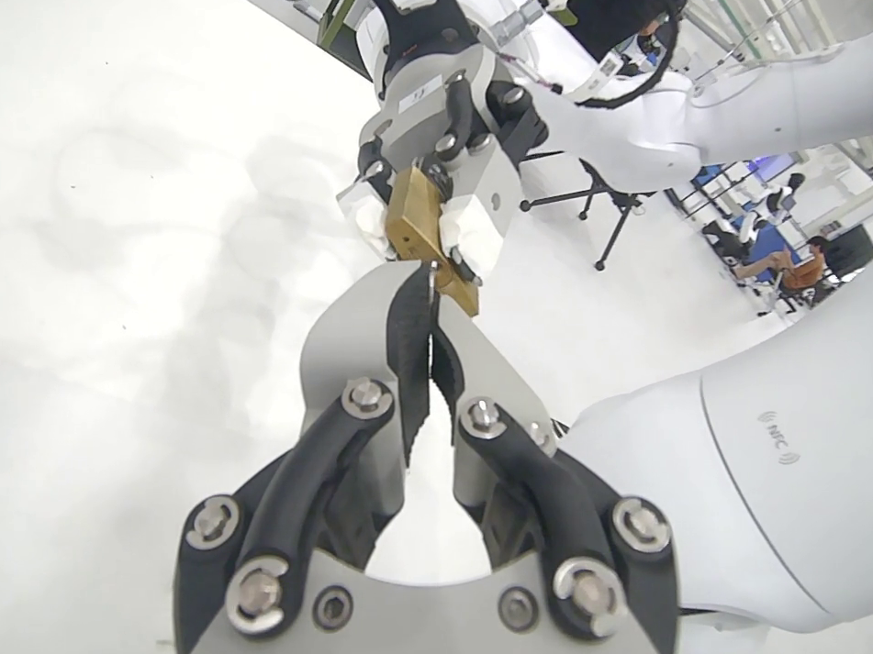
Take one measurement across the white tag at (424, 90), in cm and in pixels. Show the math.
Actual size ~ 2.3 cm
Endpoints: (398, 108), (442, 79)
Size in pixels = sqrt((442 - 398)**2 + (108 - 79)**2) = 53 px
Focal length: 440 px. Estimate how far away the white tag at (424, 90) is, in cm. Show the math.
Depth = focal length * actual size / size in pixels = 440 * 2.3 / 53 = 19.1 cm
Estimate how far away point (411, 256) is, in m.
0.134
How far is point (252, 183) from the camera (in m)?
0.363
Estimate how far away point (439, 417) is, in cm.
35.5
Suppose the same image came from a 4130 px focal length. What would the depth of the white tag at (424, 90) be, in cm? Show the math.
Depth = focal length * actual size / size in pixels = 4130 * 2.3 / 53 = 179.2 cm
